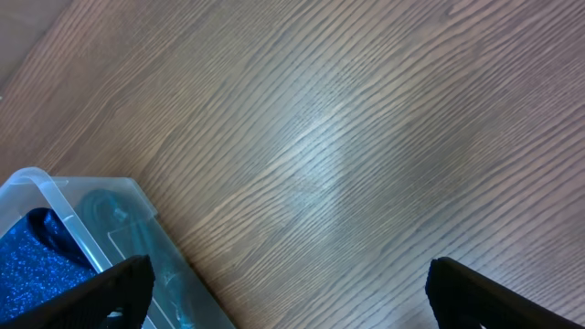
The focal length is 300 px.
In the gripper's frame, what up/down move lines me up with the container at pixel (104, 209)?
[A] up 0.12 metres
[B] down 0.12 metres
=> B
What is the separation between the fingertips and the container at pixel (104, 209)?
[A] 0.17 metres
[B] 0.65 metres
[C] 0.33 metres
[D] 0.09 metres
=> C
